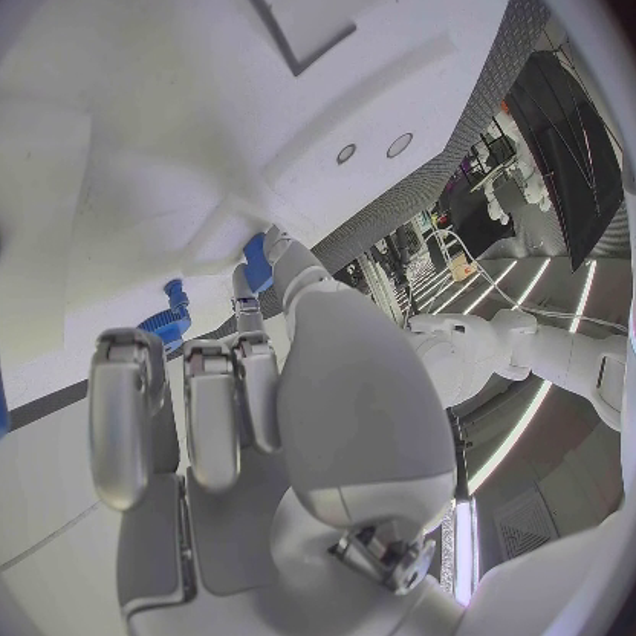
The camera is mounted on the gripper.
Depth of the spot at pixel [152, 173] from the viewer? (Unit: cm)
5.0 centimeters
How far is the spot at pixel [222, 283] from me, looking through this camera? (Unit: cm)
17.9 centimeters
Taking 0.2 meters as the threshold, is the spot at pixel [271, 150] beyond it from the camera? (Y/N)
N
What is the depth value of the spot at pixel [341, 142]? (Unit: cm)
9.7 centimeters
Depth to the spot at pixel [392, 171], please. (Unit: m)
0.166 meters
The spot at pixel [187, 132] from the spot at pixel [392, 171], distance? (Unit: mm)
171 millimeters
